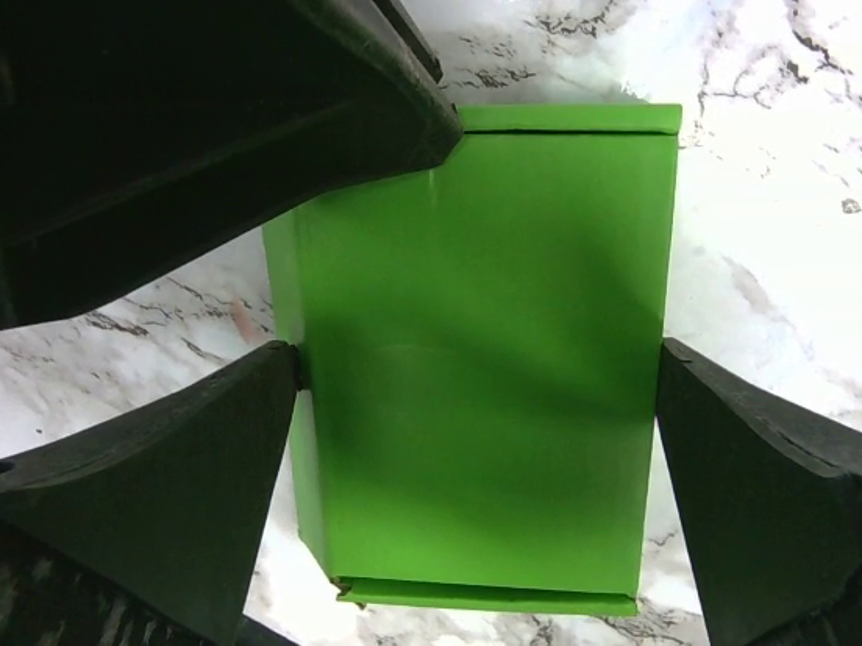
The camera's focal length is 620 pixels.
How close are the fingertips to the green box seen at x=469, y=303, distance-wise? Something like 1.7 cm.
